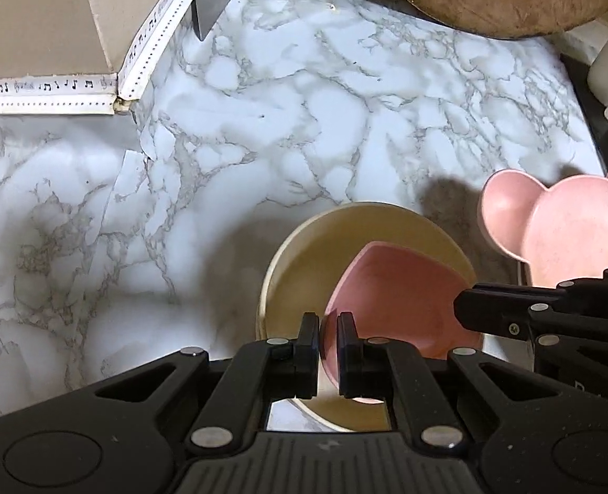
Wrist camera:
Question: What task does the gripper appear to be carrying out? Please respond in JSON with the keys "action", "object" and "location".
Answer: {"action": "placing or picking up", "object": "pink bowl", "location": "inside a beige bowl"}

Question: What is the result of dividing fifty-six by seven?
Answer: The result is eight.

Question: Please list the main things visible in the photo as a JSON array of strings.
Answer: ["black gripper", "beige bowl", "pink bowl", "pink dish with a rounded lobe", "marble-patterned surface", "cardboard-coloured box-like object with white edging", "brown rounded object"]

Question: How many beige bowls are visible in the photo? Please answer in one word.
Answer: One

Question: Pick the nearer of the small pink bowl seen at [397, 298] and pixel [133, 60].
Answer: small pink bowl seen at [397, 298]

